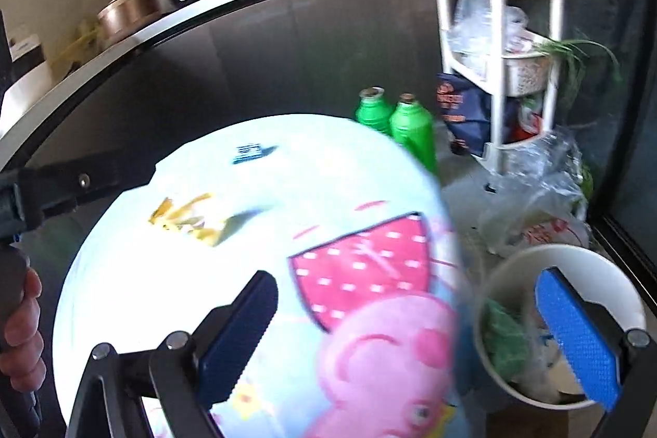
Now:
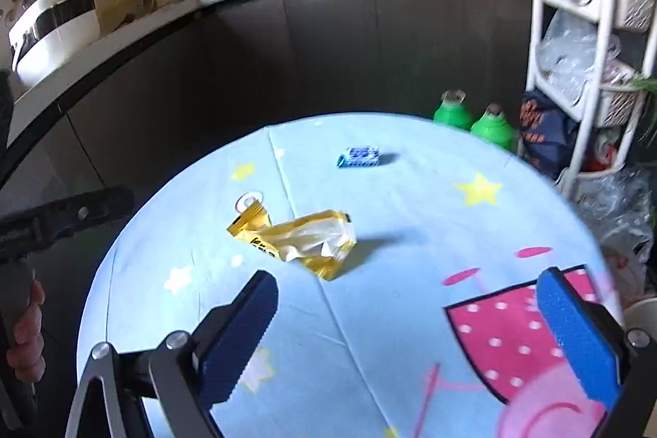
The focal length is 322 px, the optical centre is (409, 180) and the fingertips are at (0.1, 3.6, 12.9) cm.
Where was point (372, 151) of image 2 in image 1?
[253, 146]
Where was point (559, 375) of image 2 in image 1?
[377, 309]
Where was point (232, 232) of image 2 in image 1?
[152, 222]
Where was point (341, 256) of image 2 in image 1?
[220, 227]
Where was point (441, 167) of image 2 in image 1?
[310, 150]
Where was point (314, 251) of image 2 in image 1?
[201, 225]
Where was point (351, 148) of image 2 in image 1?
[239, 147]
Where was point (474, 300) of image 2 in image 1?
[312, 249]
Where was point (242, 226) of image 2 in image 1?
[158, 217]
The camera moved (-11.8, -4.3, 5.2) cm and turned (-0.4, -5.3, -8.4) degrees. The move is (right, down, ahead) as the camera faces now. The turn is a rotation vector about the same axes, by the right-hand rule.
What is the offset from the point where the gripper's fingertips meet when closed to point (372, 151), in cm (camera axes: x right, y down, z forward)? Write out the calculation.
Same point in image 1: (253, 146)
Lens distortion: too large to triangulate
Depth by eye ≈ 36.1 cm
Right of the camera = (x - centre x) * depth / focal length = (372 - 409) * 36.1 / 322 = -4.1 cm
Down from the camera = (y - centre y) * depth / focal length = (151 - 180) * 36.1 / 322 = -3.3 cm
Offset = (right, down, depth) - fingertips = (-4.1, -3.3, 36.1) - (0.1, 3.6, 12.9) = (-4.2, -6.9, 23.2) cm
Would the fingertips close on that exact spot? no
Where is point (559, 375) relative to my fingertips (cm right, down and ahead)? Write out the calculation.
Same point in image 1: (377, 309)
Lens distortion: too large to triangulate
Depth by eye ≈ 17.2 cm
Right of the camera ≈ 10.3 cm
Down from the camera ≈ 13.4 cm
Offset = (right, down, depth) - fingertips = (10.3, 13.4, 17.2) - (0.1, 3.6, 12.9) = (10.2, 9.8, 4.3) cm
Would the fingertips close on that exact spot? no
